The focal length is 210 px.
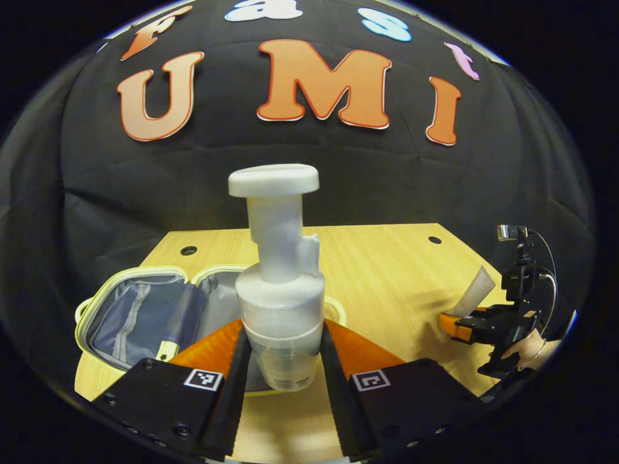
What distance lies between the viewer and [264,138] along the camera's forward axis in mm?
478

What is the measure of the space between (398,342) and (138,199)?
858 millimetres

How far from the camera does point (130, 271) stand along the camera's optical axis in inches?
13.44

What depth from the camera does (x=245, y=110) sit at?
415 mm

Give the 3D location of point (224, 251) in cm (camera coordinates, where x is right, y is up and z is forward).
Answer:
(-25.8, -6.8, 58.8)

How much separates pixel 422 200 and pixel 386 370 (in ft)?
2.689

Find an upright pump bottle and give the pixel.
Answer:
(279, 283)

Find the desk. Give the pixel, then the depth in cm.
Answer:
(389, 270), 53.3 cm

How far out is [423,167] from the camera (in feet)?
2.094

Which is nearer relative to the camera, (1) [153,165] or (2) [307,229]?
(1) [153,165]

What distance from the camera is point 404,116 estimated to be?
504 mm

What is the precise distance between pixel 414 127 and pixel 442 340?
68.1 centimetres

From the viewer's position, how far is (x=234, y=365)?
73mm

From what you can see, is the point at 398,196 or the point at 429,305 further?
the point at 398,196

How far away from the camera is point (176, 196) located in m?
0.550

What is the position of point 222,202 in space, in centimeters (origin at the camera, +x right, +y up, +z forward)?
(-26.8, 10.6, 59.6)

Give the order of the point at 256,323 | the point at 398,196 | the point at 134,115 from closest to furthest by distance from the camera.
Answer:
the point at 256,323, the point at 134,115, the point at 398,196

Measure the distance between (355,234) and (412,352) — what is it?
477mm

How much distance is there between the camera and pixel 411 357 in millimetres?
289

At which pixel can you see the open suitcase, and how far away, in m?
(144,315), 0.275 m
